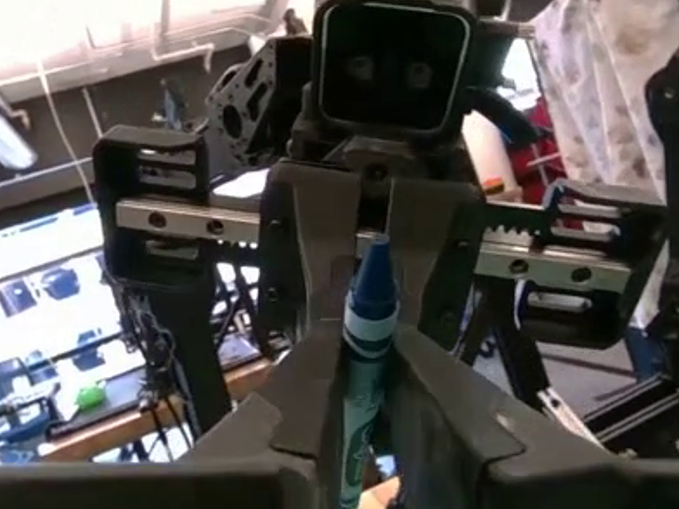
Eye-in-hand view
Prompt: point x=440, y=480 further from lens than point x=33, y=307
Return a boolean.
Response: False

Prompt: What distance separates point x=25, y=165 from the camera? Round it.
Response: 3.4 m

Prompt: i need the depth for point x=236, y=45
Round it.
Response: 4.2 m

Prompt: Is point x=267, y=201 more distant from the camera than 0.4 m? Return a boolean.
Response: False

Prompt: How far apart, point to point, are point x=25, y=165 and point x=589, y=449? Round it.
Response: 3.9 m

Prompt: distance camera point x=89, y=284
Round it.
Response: 3.4 m

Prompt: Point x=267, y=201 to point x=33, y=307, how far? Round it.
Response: 3.6 m

